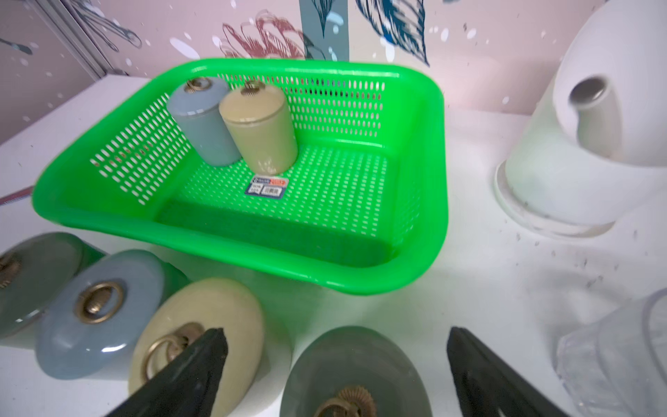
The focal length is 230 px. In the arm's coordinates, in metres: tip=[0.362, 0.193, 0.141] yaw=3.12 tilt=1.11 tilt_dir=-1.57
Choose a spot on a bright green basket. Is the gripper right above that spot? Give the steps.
Bright green basket: pixel (353, 232)
Where the gripper would land: (339, 355)
Error right in the picture ≈ 0.013 m
Error up in the picture ≈ 0.125 m
Picture right, in the arm's axes = (cos(yaw), sin(yaw)) = (cos(3.12), sin(3.12)) = (-1.000, 0.022)
Picture up, in the arm's axes = (-sin(yaw), cos(yaw)) = (-0.022, -1.000)
Move = error right · picture right + error up · picture up = 0.013 · (-1.000, 0.022) + 0.125 · (-0.022, -1.000) = (-0.016, -0.125) m
Goal = tip + move = (0.362, 0.193) + (-0.016, -0.125) = (0.346, 0.068) m
Length of the move = √((-0.016)² + (-0.125)²) = 0.126 m
Lined up (within 0.02 m)? 0.126 ≥ 0.02, so no
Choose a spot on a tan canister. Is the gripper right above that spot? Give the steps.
Tan canister: pixel (253, 107)
Where the gripper would land: (339, 355)
Error right in the picture ≈ -0.097 m
Error up in the picture ≈ 0.227 m
Picture right, in the arm's axes = (cos(yaw), sin(yaw)) = (cos(3.12), sin(3.12)) = (-1.000, 0.022)
Picture up, in the arm's axes = (-sin(yaw), cos(yaw)) = (-0.022, -1.000)
Move = error right · picture right + error up · picture up = -0.097 · (-1.000, 0.022) + 0.227 · (-0.022, -1.000) = (0.092, -0.229) m
Goal = tip + move = (0.362, 0.193) + (0.092, -0.229) = (0.454, -0.036) m
Length of the move = √(0.092² + (-0.229)²) = 0.247 m
Lined up (within 0.02 m)? 0.247 ≥ 0.02, so no
